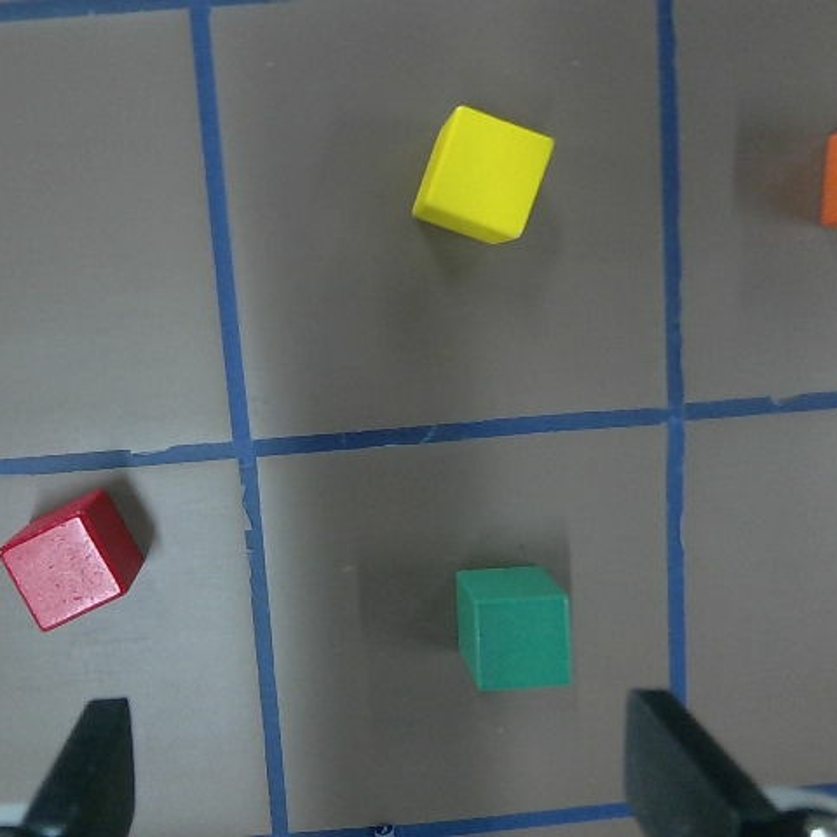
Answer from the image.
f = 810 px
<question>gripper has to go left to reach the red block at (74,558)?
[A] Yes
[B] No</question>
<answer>A</answer>
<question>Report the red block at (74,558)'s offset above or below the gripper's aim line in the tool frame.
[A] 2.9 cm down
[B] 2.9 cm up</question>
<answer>A</answer>
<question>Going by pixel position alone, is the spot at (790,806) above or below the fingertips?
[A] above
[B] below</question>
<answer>B</answer>
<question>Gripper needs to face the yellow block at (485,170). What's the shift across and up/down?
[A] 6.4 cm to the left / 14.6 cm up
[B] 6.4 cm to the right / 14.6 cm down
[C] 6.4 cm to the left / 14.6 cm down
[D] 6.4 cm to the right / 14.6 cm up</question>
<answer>D</answer>
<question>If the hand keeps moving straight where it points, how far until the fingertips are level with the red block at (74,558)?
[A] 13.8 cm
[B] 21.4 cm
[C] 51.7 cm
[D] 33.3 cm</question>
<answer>B</answer>
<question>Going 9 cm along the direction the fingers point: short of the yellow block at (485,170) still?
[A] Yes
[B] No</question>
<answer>A</answer>
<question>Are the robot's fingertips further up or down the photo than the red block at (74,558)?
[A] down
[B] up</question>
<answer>A</answer>
